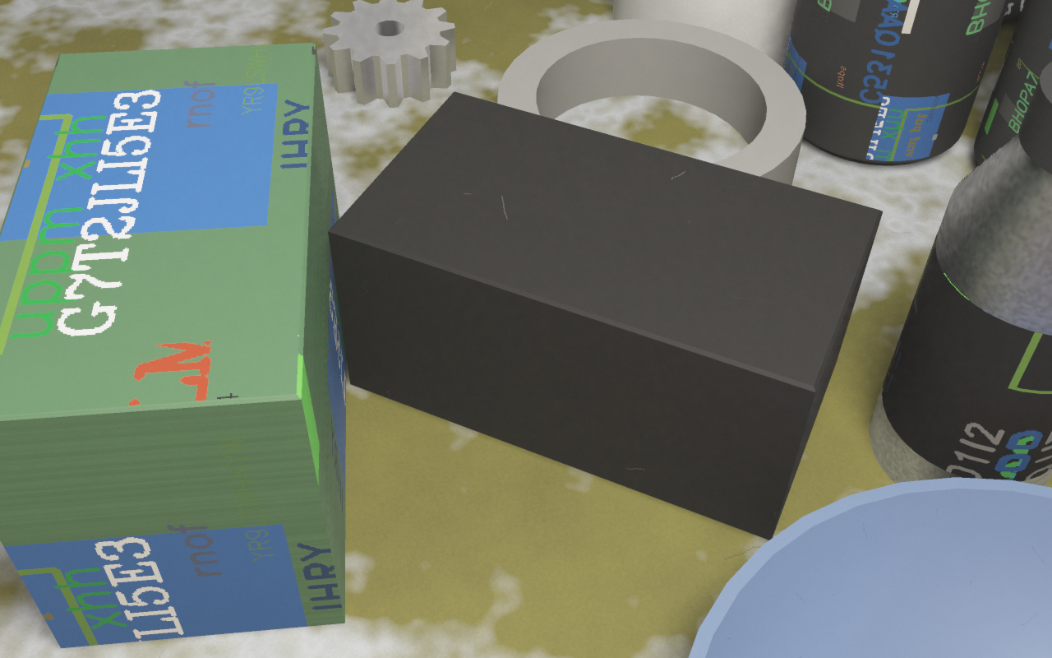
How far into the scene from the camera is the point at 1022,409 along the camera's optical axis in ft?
0.839

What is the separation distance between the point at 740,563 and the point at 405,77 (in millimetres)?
220

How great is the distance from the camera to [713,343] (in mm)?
248

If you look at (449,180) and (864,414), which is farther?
(864,414)

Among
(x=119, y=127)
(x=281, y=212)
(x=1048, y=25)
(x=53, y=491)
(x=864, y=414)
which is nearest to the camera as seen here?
(x=53, y=491)

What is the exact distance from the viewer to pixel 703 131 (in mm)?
401

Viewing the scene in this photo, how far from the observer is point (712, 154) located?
1.285 ft

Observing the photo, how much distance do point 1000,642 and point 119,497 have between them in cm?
19.1

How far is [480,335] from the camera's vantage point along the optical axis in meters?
0.275

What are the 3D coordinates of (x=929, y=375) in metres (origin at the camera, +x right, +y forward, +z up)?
(0.095, 0.266, -0.011)

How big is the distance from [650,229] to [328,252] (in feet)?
0.266

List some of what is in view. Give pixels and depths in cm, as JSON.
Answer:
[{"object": "box", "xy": [175, 349], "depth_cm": 21.3}]

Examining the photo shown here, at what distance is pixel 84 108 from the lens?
26.7cm

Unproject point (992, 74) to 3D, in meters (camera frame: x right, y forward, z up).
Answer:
(0.177, 0.429, 0.097)

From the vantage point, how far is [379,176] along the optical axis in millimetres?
288

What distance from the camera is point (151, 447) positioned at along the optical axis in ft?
0.690

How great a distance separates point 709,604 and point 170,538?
124 millimetres

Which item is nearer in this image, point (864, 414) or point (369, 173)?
point (864, 414)
